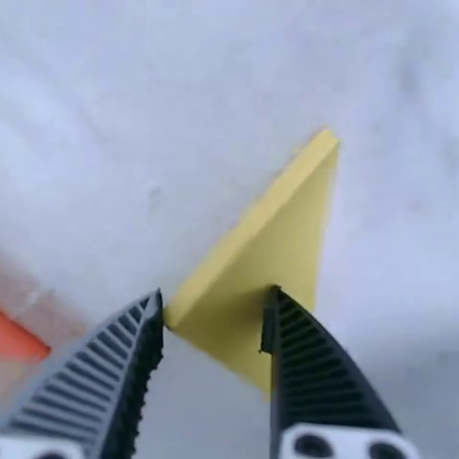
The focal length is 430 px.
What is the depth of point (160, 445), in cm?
16.0
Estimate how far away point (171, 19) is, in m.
0.102
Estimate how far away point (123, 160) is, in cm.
11.6
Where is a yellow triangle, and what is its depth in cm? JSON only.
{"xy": [214, 311], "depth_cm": 11.7}
